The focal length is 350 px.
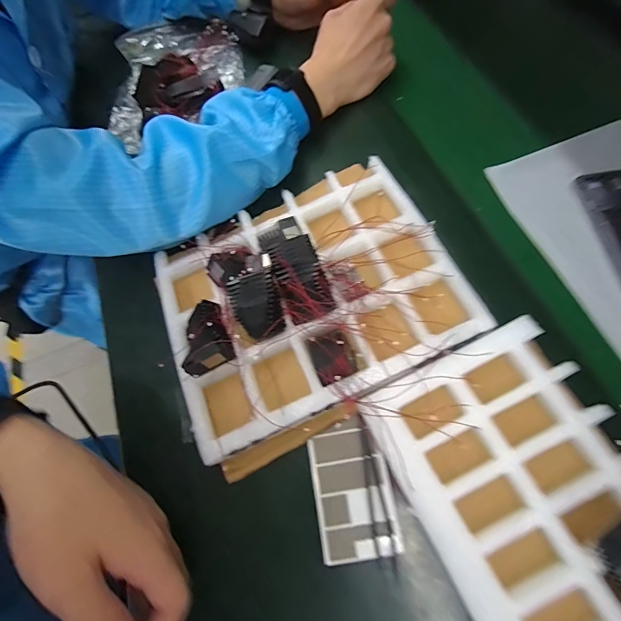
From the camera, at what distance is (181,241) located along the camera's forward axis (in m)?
0.336

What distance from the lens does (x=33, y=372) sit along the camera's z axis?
1.116 meters

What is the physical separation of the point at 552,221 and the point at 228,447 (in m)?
0.366

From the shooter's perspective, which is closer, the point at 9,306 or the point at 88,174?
the point at 88,174

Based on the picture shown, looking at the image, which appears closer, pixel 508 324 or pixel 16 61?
pixel 508 324

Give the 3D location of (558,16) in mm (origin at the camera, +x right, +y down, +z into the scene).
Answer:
(413, -491, 580)

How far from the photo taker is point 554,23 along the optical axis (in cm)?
58.4

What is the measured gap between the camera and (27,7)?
36.1 centimetres

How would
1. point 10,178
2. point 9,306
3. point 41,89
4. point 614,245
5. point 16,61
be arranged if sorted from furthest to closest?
1. point 9,306
2. point 41,89
3. point 16,61
4. point 614,245
5. point 10,178

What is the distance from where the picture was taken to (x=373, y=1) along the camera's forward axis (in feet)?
1.236

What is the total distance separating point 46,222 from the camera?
0.285m

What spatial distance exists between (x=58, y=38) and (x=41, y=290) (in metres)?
0.321

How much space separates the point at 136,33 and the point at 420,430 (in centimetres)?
66.6

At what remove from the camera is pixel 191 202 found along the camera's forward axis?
13.11 inches

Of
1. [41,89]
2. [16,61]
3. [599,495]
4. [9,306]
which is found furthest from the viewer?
[9,306]

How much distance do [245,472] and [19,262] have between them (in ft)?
1.267

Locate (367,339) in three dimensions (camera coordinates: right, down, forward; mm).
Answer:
(47, 24, 282)

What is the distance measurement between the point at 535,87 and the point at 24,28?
2.499 ft

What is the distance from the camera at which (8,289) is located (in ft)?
1.584

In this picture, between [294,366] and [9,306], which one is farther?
[9,306]

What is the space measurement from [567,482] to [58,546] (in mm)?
320

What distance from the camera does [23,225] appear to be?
28.0 cm

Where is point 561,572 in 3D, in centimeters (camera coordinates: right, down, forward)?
(16.0, 16.7, 22.1)
